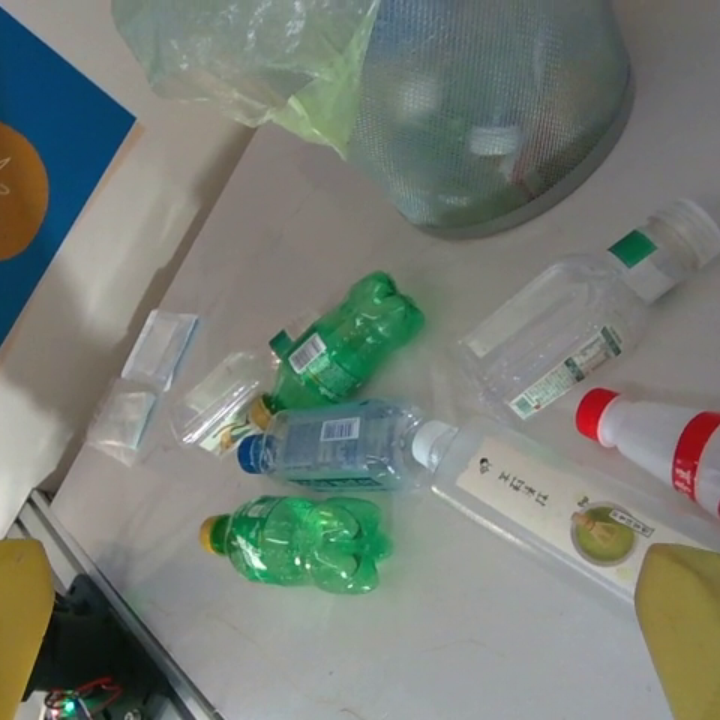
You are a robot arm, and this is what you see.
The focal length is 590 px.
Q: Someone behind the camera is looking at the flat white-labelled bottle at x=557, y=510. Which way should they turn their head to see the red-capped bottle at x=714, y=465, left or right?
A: right
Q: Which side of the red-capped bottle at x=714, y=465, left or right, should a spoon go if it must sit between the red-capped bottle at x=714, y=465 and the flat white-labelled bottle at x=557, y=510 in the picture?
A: left
